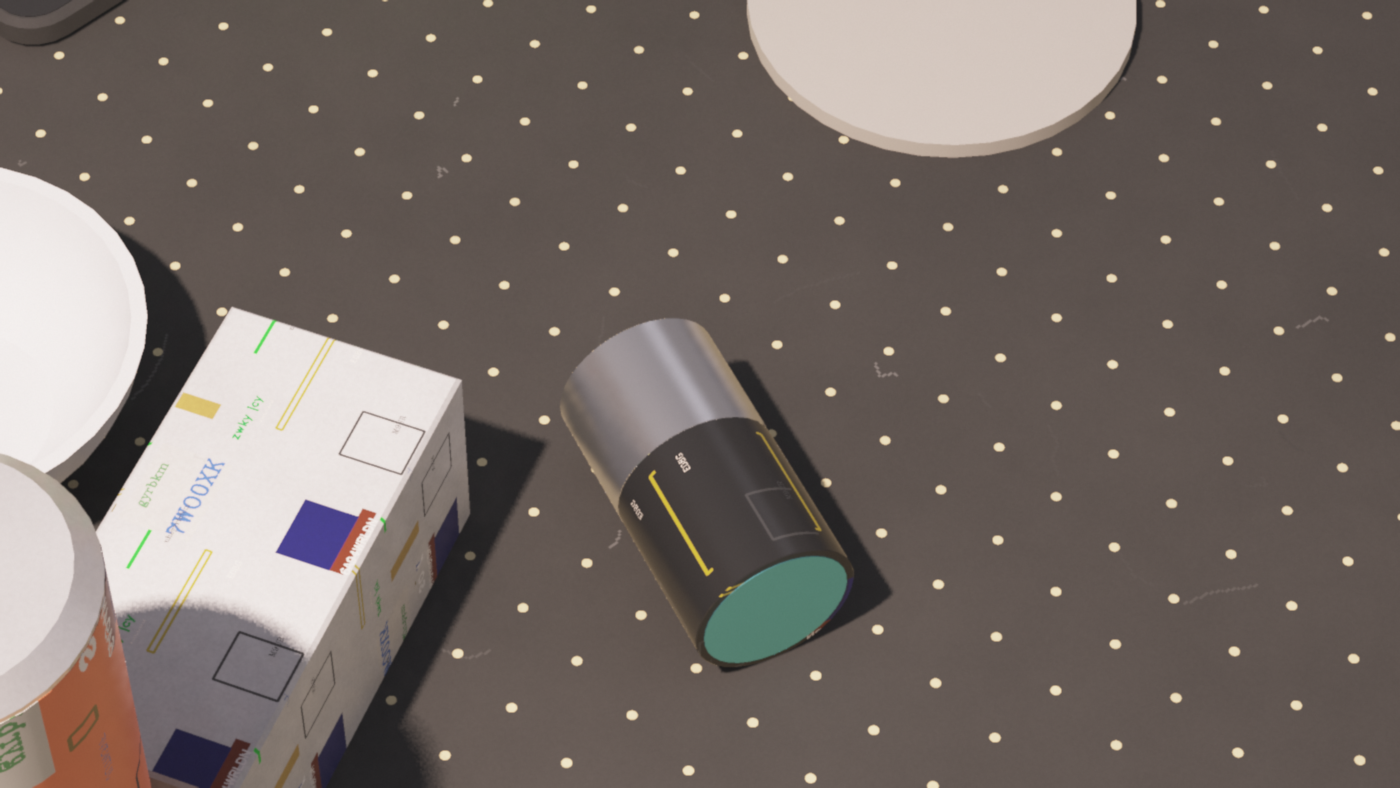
point (1373, 391) z-depth (inches) ... 28
viewer distance to the battery near (705, 493) (inches) ... 26
farthest of point (123, 616) and point (865, 50) ... point (865, 50)
point (654, 734) camera distance (inches) ... 26
point (951, 244) depth from viewpoint (inches) ... 29
point (883, 23) camera depth (inches) ... 30
sensor-to-point (547, 213) distance (inches) ... 29
